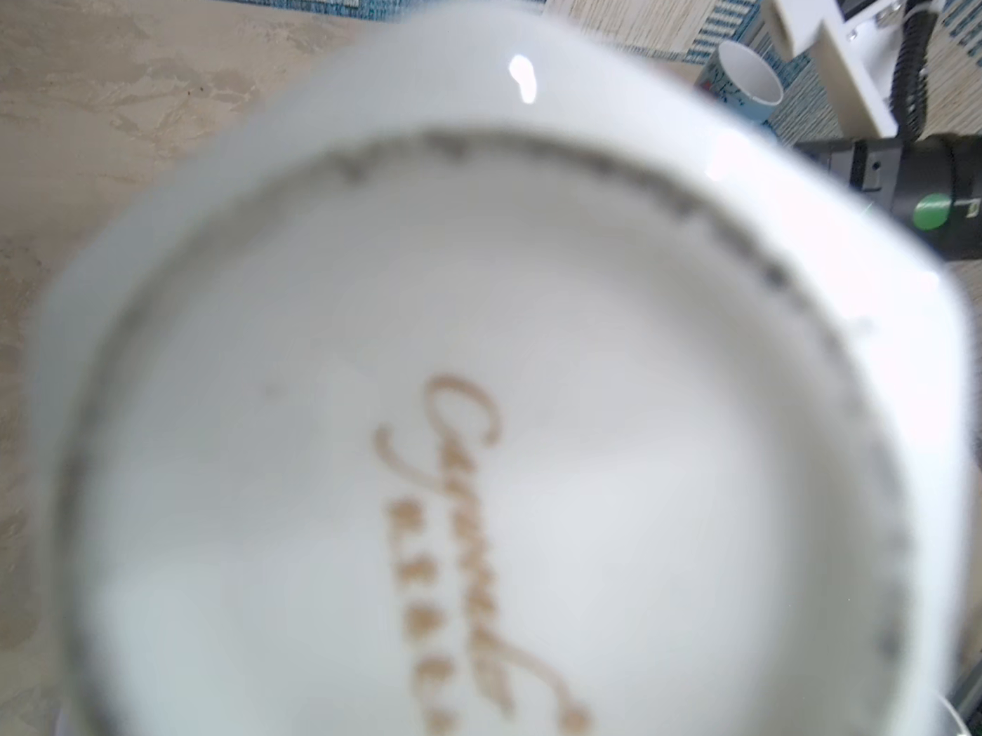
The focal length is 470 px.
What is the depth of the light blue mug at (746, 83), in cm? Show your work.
Actual size ≈ 8.1 cm
Opposite edges: (709, 59), (778, 104)
Size in pixels = √((778 - 709)² + (104 - 59)²) = 82 px
Distance from the camera = focal length × actual size / size in pixels = 470 × 8.1 / 82 = 46.4 cm
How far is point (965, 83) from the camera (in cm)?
52.4
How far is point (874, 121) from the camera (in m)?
0.217
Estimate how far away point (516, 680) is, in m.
0.064
